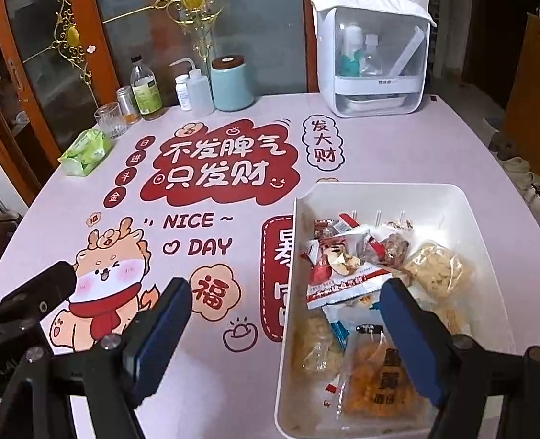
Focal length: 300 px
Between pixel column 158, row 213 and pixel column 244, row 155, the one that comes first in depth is pixel column 158, row 213.
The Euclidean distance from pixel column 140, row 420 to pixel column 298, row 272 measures 11.4 inches.
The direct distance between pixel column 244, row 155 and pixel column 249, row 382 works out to 17.8 inches.
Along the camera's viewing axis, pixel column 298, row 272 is 14.1 inches out.
